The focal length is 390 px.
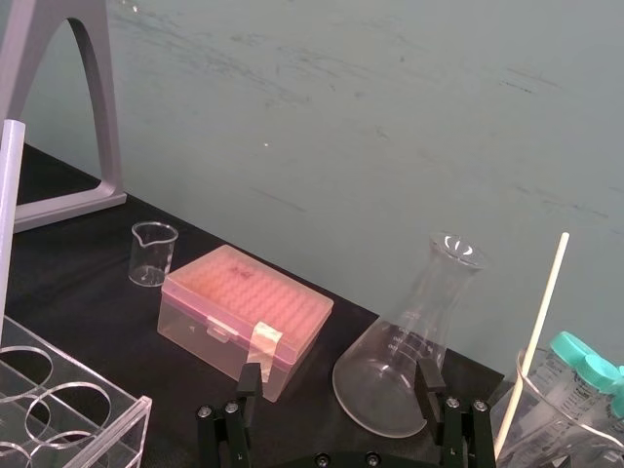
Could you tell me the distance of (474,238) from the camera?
2.062 ft

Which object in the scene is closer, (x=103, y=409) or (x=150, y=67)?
(x=103, y=409)

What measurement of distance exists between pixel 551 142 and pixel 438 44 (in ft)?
0.71

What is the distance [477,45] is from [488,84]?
0.06m

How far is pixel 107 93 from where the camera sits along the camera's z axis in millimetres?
380

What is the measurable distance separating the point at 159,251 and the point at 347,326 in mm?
195

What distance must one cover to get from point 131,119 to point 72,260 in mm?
515

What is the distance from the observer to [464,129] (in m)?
0.58

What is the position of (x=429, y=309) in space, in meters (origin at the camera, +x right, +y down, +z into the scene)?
(0.078, 0.048, 0.264)

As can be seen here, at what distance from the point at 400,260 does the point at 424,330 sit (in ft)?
1.39

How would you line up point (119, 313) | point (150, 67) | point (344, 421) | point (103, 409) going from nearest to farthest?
1. point (103, 409)
2. point (344, 421)
3. point (119, 313)
4. point (150, 67)

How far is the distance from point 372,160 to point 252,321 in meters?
0.43

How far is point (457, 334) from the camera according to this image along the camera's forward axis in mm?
693

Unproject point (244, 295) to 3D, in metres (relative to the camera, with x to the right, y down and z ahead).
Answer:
(-0.056, 0.044, 0.301)

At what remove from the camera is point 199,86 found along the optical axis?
696 millimetres

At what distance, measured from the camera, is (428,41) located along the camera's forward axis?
1.830ft

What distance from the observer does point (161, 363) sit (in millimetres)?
283

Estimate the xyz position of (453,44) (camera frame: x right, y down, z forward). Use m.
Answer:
(0.199, -0.282, 0.549)

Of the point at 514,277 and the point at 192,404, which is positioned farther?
the point at 514,277

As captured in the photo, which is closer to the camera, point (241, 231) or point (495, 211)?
point (495, 211)

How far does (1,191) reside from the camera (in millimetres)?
147

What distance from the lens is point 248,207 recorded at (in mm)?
746

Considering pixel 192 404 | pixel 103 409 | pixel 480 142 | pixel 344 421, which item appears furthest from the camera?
pixel 480 142
